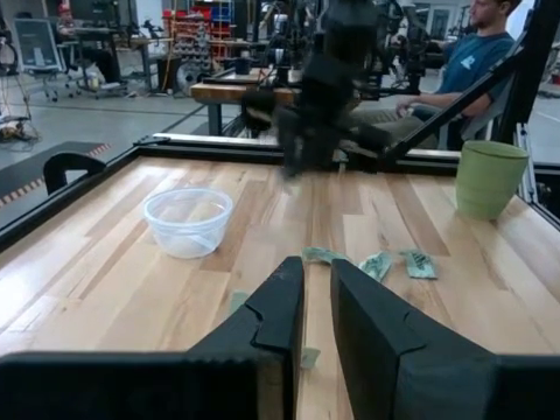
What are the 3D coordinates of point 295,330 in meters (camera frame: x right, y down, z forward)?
(0.003, 0.024, 0.073)

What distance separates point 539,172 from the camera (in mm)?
695

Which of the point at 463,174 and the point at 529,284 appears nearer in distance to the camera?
the point at 529,284

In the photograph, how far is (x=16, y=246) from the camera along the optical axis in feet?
1.478

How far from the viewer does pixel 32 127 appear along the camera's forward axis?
3.609 metres

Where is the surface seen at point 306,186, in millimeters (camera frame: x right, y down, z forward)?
(46, -42, 657)

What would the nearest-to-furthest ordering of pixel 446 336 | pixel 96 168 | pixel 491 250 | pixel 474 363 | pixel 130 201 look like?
1. pixel 474 363
2. pixel 446 336
3. pixel 491 250
4. pixel 130 201
5. pixel 96 168

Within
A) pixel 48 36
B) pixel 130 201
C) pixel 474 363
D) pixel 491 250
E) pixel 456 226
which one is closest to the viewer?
pixel 474 363

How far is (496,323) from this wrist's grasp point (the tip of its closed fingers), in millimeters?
323

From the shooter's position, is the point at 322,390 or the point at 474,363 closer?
the point at 474,363

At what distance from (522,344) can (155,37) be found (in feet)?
16.153

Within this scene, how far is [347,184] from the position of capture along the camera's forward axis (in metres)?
0.668

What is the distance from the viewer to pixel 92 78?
15.457 ft

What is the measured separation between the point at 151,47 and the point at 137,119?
1198 millimetres

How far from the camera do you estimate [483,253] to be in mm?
467

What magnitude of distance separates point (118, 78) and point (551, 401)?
17.430ft

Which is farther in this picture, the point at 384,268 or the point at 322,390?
the point at 384,268

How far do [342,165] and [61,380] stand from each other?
0.731 m

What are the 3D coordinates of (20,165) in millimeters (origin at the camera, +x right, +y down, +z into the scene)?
(-2073, -359, 3031)

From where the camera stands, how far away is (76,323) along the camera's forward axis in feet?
1.112

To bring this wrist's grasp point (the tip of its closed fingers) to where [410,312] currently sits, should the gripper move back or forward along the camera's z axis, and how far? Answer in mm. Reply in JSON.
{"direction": "back", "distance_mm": 37}

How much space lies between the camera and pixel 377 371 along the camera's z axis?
0.224ft

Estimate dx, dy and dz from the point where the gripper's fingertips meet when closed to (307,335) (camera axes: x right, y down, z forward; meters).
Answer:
(0.012, 0.091, 0.224)

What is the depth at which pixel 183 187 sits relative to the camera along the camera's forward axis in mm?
636

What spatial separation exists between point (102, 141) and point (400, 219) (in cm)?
323.4

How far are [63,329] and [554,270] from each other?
0.529 m

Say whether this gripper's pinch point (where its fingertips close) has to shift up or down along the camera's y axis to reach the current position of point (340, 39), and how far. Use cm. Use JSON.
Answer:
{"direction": "up", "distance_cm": 19.7}
